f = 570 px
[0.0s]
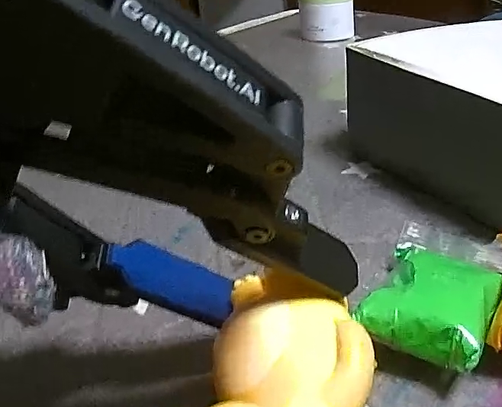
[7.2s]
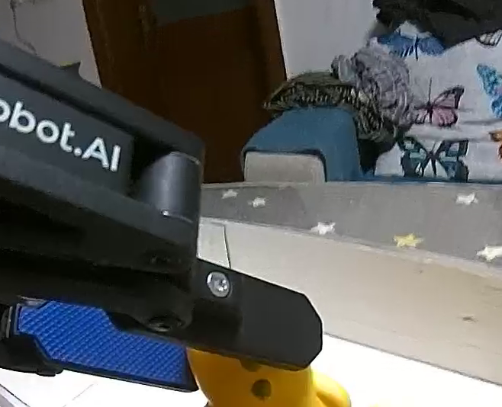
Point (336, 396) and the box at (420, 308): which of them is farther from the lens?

box at (420, 308)

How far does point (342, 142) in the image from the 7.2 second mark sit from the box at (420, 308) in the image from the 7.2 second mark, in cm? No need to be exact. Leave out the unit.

117

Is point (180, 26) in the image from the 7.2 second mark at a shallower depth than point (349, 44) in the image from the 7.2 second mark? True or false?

false

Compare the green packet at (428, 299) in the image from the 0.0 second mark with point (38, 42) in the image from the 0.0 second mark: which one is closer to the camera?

point (38, 42) in the image from the 0.0 second mark

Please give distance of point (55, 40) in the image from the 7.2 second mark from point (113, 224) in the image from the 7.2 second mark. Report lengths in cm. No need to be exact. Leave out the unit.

270

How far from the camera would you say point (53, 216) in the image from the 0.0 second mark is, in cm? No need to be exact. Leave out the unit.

17

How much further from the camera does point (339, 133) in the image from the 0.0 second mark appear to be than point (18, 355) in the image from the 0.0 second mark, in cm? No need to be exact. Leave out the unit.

16

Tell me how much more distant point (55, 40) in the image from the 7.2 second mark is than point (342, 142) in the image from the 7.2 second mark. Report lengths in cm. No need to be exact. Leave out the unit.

105

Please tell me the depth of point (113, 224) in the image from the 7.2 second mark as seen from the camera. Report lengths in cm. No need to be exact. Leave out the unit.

7

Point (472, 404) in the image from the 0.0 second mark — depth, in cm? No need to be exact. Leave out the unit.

18

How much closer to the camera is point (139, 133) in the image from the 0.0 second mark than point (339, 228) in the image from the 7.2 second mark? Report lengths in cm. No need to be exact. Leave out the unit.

40

